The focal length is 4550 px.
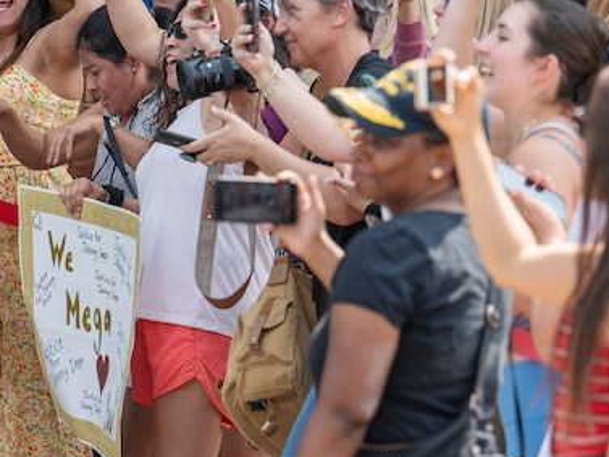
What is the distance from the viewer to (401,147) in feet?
26.1

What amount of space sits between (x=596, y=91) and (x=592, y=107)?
3 centimetres

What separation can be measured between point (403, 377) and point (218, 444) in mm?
3732

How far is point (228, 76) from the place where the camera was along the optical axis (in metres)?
10.6

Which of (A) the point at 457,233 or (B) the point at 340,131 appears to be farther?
(B) the point at 340,131

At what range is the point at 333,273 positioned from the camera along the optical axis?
841cm

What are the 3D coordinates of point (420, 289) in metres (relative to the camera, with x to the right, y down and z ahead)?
(0.20, 0.10, 7.72)

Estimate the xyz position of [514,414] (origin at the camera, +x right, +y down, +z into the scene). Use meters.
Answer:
(0.44, 0.39, 9.49)

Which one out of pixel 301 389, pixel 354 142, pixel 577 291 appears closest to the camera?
pixel 577 291

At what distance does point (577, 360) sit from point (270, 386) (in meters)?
3.42

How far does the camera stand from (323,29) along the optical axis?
34.9ft

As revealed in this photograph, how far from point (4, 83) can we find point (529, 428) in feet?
13.3

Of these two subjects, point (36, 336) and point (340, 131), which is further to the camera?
point (36, 336)

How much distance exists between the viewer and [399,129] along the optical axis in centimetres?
791

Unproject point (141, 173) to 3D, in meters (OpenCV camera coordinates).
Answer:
(-0.43, -0.14, 11.93)

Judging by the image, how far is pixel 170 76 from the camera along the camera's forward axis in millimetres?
11697

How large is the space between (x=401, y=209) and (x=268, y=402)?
103 inches

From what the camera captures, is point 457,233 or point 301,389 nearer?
point 457,233

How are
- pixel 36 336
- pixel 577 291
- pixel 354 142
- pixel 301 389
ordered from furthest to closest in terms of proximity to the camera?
1. pixel 36 336
2. pixel 301 389
3. pixel 354 142
4. pixel 577 291

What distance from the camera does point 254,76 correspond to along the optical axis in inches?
399

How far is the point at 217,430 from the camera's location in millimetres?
11486

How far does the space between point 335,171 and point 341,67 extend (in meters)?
0.40

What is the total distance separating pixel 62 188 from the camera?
12439mm
